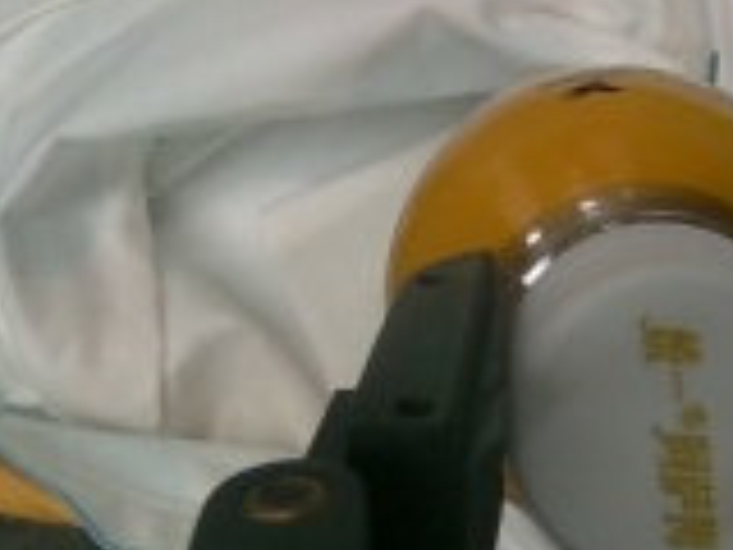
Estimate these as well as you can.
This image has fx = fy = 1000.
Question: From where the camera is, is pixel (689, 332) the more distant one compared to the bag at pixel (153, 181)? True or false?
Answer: False

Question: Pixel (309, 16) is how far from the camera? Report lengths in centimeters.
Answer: The depth is 30.7 centimeters.

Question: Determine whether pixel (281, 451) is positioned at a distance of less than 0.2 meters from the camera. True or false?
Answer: False

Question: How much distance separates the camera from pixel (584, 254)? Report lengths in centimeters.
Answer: Roughly 9.0 centimeters from the viewpoint.

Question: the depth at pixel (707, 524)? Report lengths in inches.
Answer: Close to 3.4 inches.

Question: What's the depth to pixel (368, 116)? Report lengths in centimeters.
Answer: Estimated at 39.8 centimeters.

